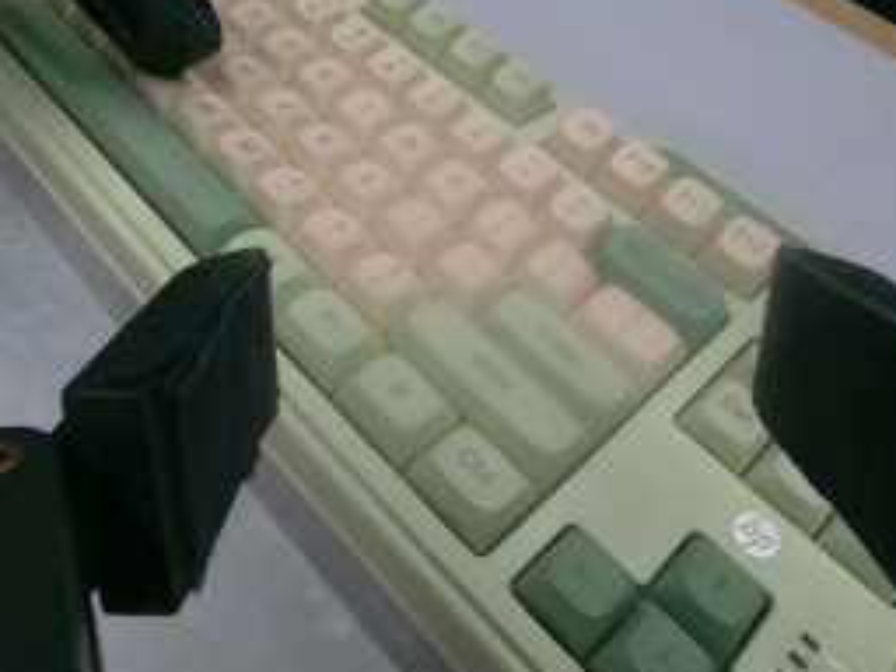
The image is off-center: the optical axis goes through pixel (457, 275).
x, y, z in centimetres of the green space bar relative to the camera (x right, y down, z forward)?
[-6.2, -1.6, 18.7]

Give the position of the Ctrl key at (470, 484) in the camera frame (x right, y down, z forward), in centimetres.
[0.3, 4.2, 15.1]

